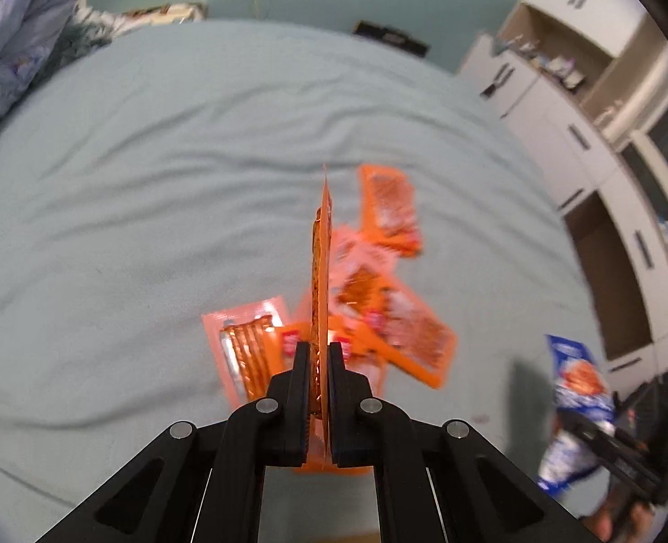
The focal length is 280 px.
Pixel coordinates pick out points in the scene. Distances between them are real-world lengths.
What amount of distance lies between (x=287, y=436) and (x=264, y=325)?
0.15 metres

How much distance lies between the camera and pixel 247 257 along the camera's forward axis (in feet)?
0.75

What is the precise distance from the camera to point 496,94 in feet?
3.74

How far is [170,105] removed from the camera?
284 mm

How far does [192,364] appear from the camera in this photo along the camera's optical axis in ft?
0.59

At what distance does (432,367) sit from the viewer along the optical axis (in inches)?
9.31

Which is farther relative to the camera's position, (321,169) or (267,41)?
(267,41)

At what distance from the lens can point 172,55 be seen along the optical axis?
1.156 ft

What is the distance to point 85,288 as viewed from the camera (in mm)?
168

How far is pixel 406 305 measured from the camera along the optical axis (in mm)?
244

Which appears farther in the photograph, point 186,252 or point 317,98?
point 317,98

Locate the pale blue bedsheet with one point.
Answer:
(140, 194)

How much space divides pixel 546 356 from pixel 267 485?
1.240 ft

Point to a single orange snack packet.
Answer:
(321,258)

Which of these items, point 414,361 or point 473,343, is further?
point 473,343

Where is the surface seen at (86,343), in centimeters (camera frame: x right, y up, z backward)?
(-19.5, -5.7, -15.2)

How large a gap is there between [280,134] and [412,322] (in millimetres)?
261

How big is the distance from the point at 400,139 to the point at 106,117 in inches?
17.12

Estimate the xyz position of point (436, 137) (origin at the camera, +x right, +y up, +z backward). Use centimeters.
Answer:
(18.2, 23.3, -42.9)
